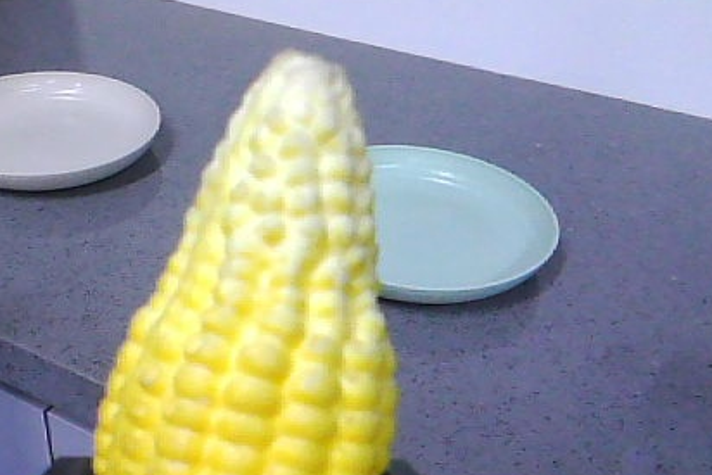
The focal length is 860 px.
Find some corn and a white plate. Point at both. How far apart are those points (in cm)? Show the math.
Corn: pixel (247, 408), depth ≈ 9.9 cm
White plate: pixel (52, 128), depth ≈ 79.3 cm
Gap across the image ≈ 25.1 cm
Depth gap = 79.3 - 9.9 = 69.4 cm
Distance = √(gap across the image² + depth gap²) = √(25.1² + 69.4²) = 73.8 cm
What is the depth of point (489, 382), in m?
0.529
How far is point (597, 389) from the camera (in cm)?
52.8
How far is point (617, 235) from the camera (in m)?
0.668
